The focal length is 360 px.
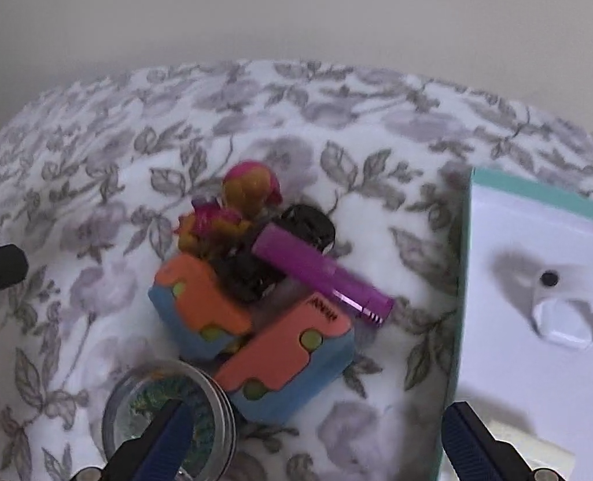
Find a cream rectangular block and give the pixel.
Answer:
(527, 452)

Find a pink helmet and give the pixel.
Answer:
(251, 165)

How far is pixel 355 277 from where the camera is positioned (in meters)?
0.188

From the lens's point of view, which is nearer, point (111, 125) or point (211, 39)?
point (111, 125)

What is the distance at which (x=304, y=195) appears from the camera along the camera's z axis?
25.2 centimetres

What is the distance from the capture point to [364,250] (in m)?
0.218

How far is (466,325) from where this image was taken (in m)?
0.174

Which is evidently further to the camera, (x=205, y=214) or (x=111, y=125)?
(x=111, y=125)

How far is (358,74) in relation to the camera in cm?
35.6

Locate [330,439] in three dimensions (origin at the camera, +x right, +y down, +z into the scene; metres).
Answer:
(0.016, 0.096, 0.153)

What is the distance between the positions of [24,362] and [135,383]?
139 mm

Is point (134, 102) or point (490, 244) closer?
point (490, 244)

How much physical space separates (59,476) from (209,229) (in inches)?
7.43

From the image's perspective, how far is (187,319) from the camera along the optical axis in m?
0.184

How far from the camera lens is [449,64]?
331 millimetres

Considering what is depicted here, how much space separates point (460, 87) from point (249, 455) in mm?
379

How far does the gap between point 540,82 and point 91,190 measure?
1.544 ft

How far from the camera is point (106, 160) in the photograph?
335 millimetres

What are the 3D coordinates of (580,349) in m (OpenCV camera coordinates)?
(0.167, 0.056, 0.153)

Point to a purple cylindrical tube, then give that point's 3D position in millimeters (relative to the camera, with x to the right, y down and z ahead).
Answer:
[321, 274], at (13, 18, 184)
